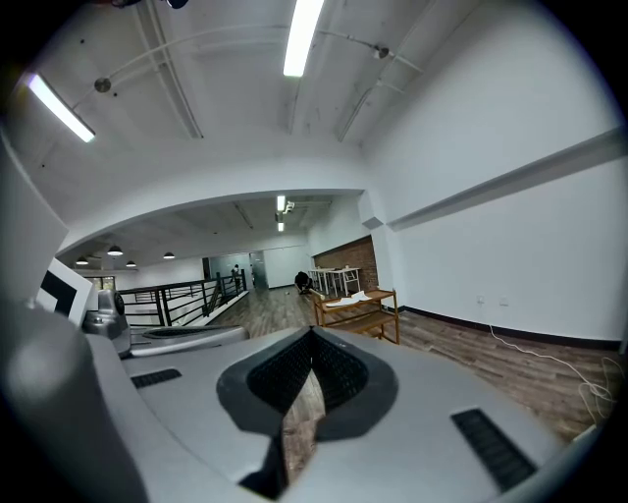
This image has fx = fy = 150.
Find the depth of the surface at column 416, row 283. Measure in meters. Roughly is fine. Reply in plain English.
From the lens, the surface at column 416, row 283 is about 1.9 metres away.
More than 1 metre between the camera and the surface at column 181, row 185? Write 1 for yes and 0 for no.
1
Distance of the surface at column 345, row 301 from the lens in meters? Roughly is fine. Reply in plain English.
The z-distance from the camera to the surface at column 345, row 301 is 1.2 metres.
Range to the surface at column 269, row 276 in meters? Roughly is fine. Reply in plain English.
The distance from the camera to the surface at column 269, row 276 is 5.8 metres.
